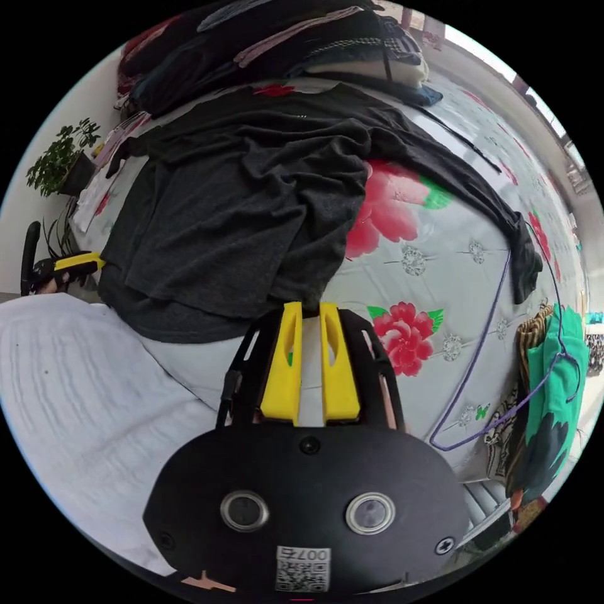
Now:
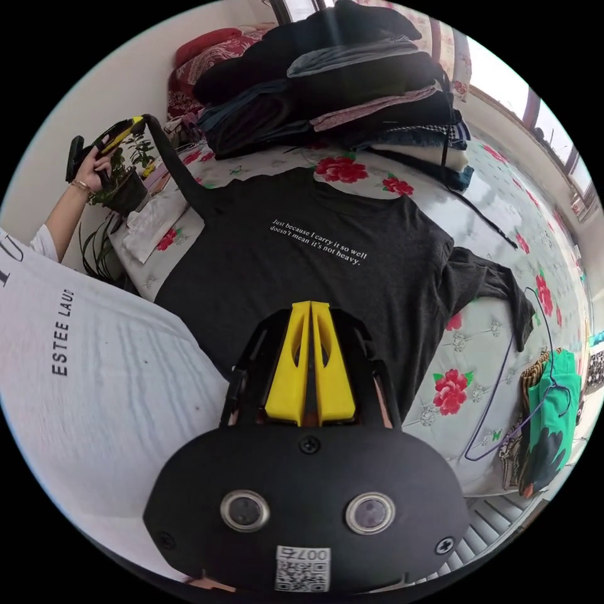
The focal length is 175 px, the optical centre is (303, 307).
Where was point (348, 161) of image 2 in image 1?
[280, 86]
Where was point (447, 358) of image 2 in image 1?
[393, 284]
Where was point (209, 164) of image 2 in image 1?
[149, 124]
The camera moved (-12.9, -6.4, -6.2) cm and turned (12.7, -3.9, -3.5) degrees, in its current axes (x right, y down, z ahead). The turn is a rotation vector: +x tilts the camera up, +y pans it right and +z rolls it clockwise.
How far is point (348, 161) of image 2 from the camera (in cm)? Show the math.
Match in image 1: (280, 86)
Lens distortion: too large to triangulate
Depth by eye: about 36.8 cm
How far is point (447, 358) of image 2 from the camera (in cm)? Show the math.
Match in image 1: (393, 284)
Lens distortion: too large to triangulate
Depth by eye: about 21.7 cm
